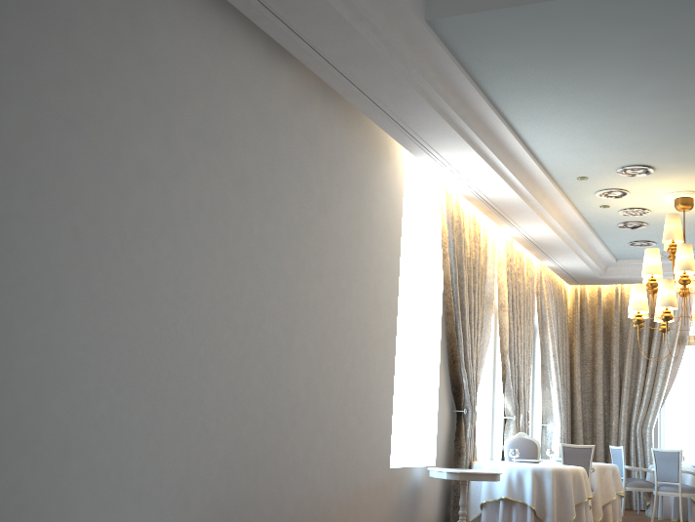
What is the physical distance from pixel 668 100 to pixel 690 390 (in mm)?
15190

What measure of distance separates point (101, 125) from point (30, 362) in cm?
150

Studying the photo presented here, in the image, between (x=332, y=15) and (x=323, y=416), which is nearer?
(x=332, y=15)

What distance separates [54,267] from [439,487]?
6590 mm

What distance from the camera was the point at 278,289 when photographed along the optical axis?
7072 millimetres

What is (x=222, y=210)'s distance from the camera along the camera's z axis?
6.40m

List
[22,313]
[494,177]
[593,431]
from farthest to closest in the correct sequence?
[593,431]
[494,177]
[22,313]

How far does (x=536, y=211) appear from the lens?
37.0 ft

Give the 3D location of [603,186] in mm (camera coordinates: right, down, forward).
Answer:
(3230, -933, 10809)

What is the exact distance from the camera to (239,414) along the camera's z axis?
6.50 m

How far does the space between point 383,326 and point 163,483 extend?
3716 millimetres

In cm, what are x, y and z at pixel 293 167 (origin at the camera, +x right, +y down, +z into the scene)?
(-45, -79, 737)

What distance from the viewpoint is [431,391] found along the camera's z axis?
10.4 metres

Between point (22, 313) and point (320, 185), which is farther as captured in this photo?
point (320, 185)

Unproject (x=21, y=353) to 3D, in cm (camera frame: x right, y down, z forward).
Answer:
(-173, 50, 467)

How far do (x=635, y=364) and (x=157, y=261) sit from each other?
39.4 ft

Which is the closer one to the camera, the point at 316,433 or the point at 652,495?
the point at 316,433

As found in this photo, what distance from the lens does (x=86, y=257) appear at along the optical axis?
5129 mm

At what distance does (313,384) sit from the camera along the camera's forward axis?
7546 millimetres

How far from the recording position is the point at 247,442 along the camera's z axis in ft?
21.6

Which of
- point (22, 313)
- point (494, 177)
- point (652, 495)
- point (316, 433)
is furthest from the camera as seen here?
point (652, 495)

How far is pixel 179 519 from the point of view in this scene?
5814 millimetres

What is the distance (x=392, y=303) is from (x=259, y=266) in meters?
2.64
